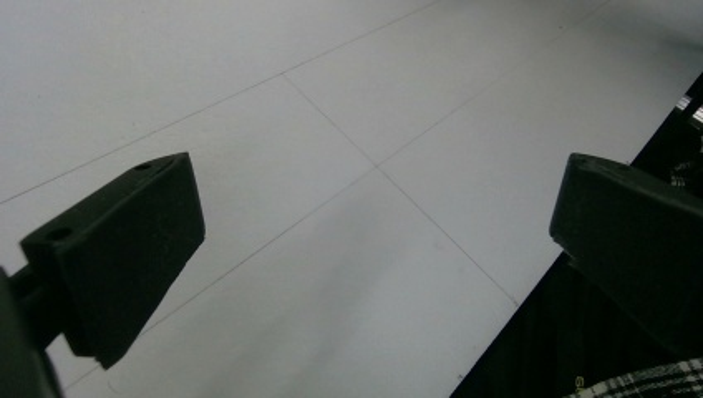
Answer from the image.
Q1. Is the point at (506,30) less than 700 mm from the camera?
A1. yes

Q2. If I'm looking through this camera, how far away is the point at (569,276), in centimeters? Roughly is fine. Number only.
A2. 20

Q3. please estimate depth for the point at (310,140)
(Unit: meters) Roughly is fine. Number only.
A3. 0.22

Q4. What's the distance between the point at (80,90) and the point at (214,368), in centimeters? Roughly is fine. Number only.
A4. 18

